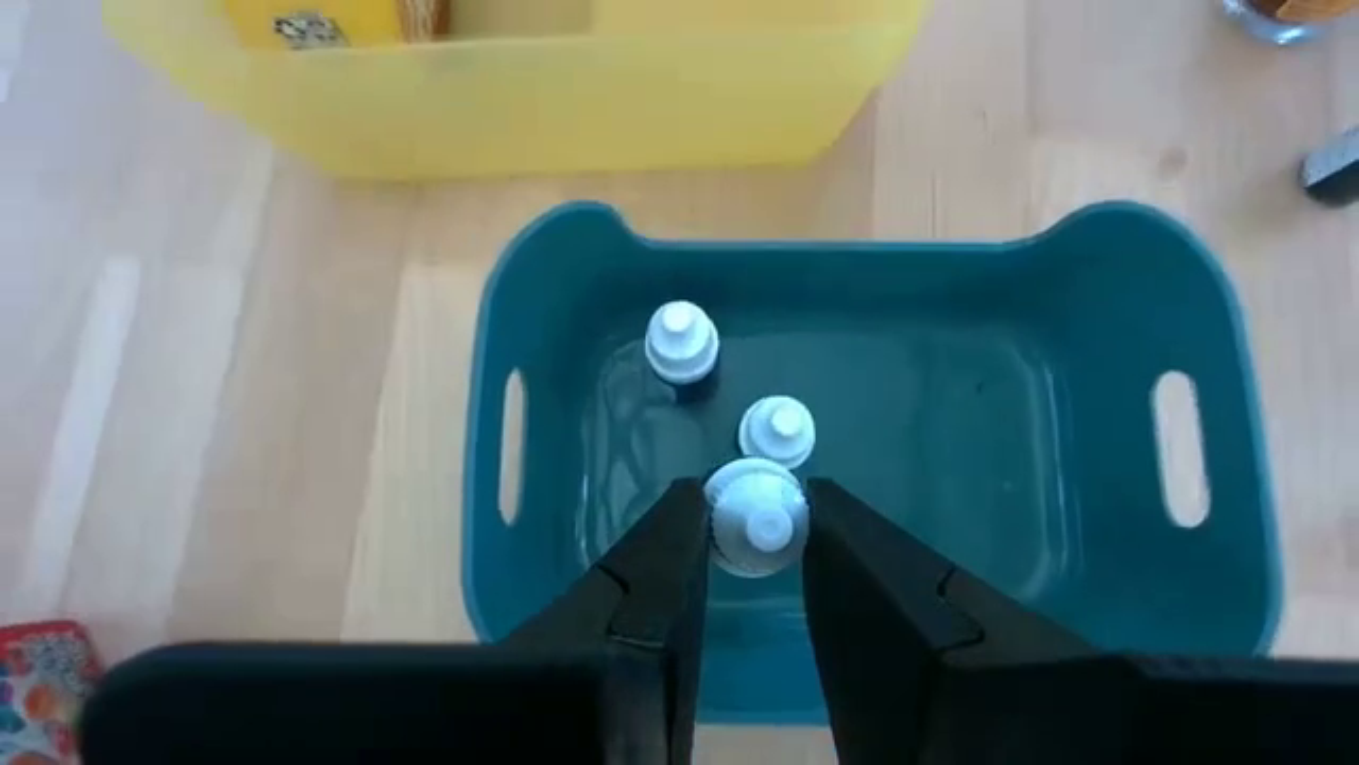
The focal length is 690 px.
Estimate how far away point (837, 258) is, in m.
0.167
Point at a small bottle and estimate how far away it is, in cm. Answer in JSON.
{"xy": [757, 517], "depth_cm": 9.5}
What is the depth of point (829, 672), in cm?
8.5
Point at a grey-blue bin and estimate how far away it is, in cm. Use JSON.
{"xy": [871, 298], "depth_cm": 18.6}
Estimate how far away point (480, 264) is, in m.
0.207
